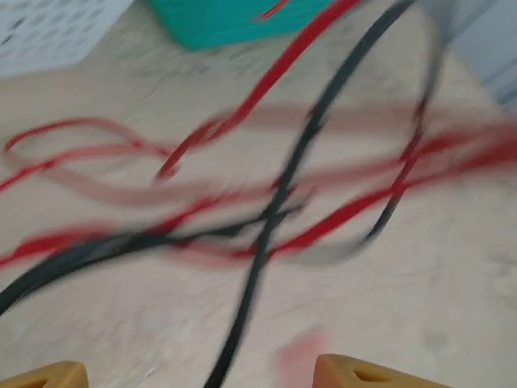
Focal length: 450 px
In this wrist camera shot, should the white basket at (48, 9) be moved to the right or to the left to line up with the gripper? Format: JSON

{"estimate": "right"}

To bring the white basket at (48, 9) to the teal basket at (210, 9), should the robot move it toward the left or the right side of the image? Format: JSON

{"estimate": "right"}

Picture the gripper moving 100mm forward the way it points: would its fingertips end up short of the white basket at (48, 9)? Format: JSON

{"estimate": true}

